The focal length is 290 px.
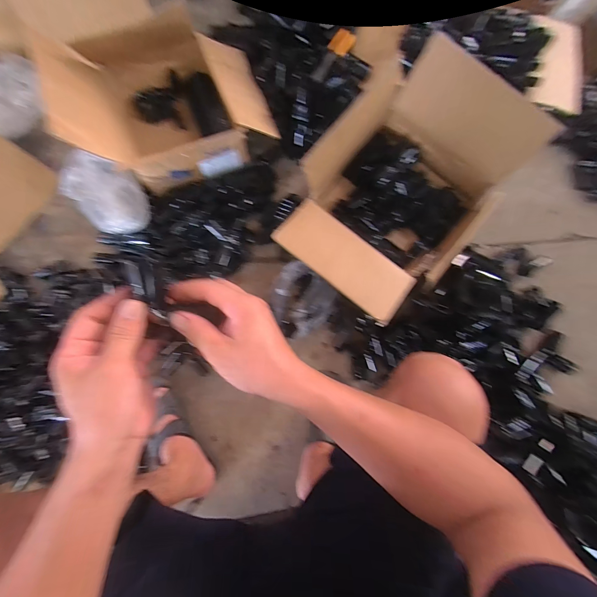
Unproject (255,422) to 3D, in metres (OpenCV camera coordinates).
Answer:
(-0.107, 0.312, 0.733)

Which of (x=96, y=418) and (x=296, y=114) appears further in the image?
(x=296, y=114)

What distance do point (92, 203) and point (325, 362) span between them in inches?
27.64

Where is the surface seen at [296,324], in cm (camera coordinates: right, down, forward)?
(-0.6, 6.6, 73.3)

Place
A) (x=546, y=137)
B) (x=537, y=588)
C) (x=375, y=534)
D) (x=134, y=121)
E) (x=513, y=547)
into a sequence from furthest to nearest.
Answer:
(x=134, y=121), (x=546, y=137), (x=375, y=534), (x=513, y=547), (x=537, y=588)

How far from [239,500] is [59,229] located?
859 mm

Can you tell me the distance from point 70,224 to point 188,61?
1.890ft

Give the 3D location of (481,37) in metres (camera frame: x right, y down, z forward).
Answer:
(0.479, -0.682, 0.761)

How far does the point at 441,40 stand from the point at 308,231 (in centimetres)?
46.5

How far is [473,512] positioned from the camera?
0.845ft

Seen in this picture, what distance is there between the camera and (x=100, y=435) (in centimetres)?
24.2

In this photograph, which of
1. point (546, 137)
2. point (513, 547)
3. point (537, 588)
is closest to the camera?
point (537, 588)

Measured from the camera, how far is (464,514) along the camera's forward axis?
0.263 meters

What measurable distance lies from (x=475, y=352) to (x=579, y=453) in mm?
341

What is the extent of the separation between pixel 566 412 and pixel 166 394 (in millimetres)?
971

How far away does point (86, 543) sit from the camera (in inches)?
9.51

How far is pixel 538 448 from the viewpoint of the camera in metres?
0.682

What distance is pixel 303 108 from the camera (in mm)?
770

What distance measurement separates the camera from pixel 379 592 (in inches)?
13.85

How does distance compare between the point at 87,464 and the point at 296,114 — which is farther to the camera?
the point at 296,114

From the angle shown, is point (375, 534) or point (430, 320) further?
point (430, 320)

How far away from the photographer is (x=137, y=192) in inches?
28.01

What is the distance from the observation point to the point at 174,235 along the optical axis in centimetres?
76.5
